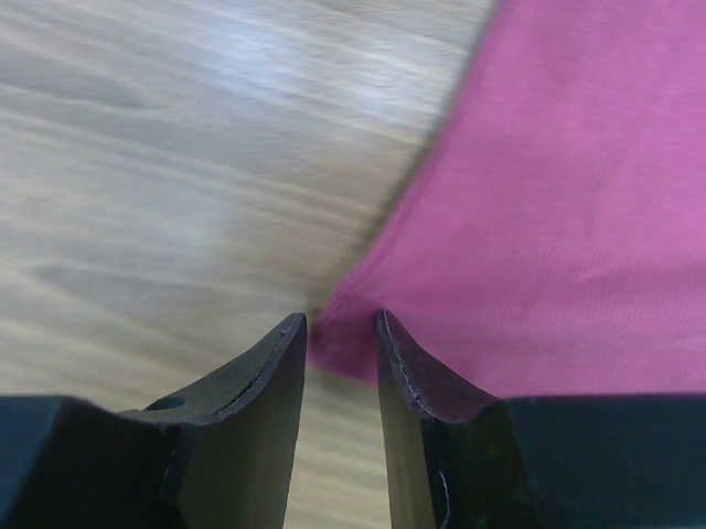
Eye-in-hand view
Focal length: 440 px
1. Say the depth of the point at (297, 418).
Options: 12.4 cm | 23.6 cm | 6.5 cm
12.4 cm
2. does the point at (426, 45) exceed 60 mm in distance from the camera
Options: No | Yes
Yes
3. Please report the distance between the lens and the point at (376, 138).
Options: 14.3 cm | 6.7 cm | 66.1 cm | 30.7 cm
14.3 cm
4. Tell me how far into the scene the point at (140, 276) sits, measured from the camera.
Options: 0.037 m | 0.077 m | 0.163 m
0.163 m
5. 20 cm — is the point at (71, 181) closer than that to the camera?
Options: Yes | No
Yes
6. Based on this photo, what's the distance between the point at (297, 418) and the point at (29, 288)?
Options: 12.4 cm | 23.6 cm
12.4 cm
